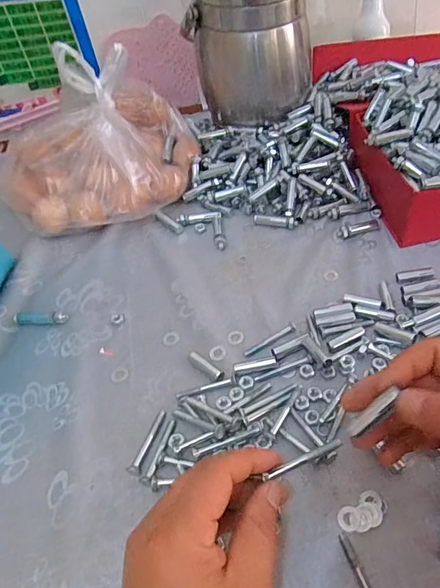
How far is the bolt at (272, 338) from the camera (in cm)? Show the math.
Opposite edges: (244, 356), (294, 326)
Physical size ≈ 5.7 cm
Size in the image = √((294 - 244)² + (356 - 326)²) = 58 px
Focal length ≈ 430 px
Distance from the camera = focal length × physical size / size in the image = 430 × 5.7 / 58 = 42.3 cm
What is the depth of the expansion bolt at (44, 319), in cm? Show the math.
Opposite edges: (13, 319), (69, 319)
Physical size ≈ 5.8 cm
Size in the image = 69 - 13 = 56 px
Distance from the camera = focal length × physical size / size in the image = 430 × 5.8 / 56 = 44.5 cm
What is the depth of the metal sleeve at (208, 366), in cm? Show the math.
Opposite edges: (188, 355), (221, 379)
Physical size ≈ 3.8 cm
Size in the image = √((221 - 188)² + (379 - 355)²) = 41 px
Distance from the camera = focal length × physical size / size in the image = 430 × 3.8 / 41 = 39.9 cm
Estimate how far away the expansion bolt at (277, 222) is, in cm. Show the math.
Opposite edges: (253, 219), (296, 224)
Physical size ≈ 5.4 cm
Size in the image = √((296 - 253)² + (224 - 219)²) = 43 px
Distance from the camera = focal length × physical size / size in the image = 430 × 5.4 / 43 = 54.0 cm
